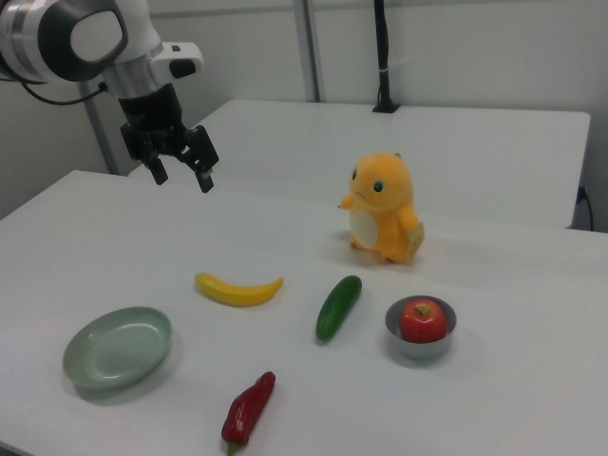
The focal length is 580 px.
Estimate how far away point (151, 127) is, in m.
0.778
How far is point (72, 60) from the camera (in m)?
0.629
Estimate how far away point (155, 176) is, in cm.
88.6
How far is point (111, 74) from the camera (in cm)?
72.8
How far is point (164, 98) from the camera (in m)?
0.769
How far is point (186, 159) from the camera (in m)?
0.815
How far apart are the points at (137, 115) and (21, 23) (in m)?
0.183
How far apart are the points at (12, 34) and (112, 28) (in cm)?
10.5
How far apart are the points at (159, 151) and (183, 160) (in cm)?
5.1
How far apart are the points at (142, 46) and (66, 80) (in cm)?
11.2
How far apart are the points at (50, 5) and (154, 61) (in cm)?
14.2
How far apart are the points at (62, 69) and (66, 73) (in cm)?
0.6
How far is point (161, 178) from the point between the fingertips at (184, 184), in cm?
4.4
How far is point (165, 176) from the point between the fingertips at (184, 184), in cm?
4.4
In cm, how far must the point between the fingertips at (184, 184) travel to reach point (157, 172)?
4.8
